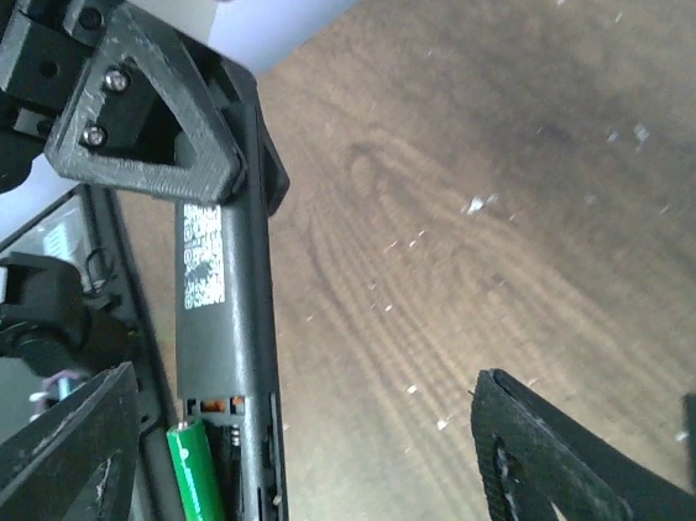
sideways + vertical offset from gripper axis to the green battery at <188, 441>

It's 3.7 centimeters to the left and 3.7 centimeters down in the gripper's frame.

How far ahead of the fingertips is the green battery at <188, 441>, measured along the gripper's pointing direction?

Still 2.1 centimeters.

